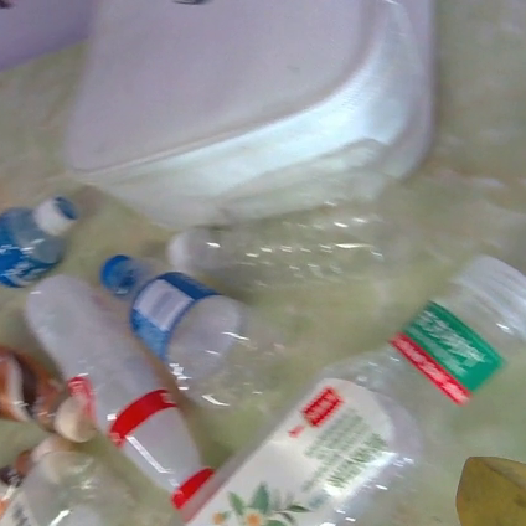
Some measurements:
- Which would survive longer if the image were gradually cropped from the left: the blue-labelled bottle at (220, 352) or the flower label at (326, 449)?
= the flower label
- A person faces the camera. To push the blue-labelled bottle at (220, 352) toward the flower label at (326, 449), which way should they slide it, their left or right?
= left
